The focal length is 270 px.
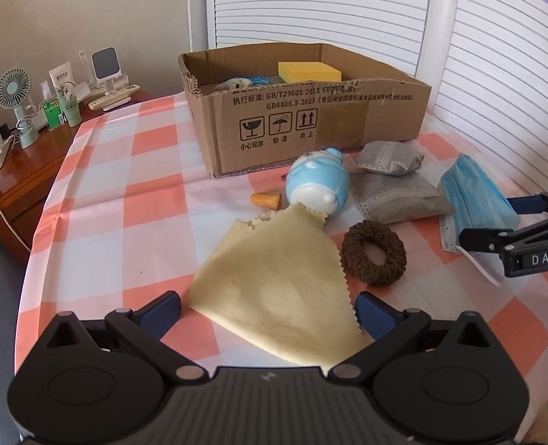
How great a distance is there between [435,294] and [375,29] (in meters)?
0.522

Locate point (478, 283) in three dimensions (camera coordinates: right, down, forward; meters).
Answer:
(0.153, 0.044, 0.153)

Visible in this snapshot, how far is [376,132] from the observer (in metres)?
0.249

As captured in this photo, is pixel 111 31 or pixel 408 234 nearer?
pixel 408 234

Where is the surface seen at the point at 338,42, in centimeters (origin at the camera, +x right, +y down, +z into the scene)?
(14.7, -40.3, 49.0)

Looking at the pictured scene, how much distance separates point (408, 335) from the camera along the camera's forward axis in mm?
71

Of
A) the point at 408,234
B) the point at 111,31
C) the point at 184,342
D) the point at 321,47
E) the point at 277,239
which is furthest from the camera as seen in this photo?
the point at 111,31

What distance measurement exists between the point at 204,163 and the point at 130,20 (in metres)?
0.772

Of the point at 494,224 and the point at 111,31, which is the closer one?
the point at 494,224

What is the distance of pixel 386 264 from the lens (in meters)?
0.151

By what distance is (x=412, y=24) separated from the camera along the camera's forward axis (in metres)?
0.351

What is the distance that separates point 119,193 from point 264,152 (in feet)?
0.435

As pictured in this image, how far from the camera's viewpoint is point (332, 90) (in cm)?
19.7

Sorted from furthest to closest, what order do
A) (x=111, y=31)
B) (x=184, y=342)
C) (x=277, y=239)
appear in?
(x=111, y=31), (x=277, y=239), (x=184, y=342)

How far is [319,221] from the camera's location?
176 millimetres

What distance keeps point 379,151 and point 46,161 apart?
54.2cm

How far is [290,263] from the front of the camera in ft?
0.488

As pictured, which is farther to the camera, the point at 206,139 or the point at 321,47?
the point at 321,47

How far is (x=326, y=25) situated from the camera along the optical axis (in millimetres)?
482

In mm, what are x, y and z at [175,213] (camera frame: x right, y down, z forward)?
(-75, -7, 195)

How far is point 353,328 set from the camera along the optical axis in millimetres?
129

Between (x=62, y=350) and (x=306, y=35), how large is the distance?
0.704m

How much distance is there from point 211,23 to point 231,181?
846 millimetres
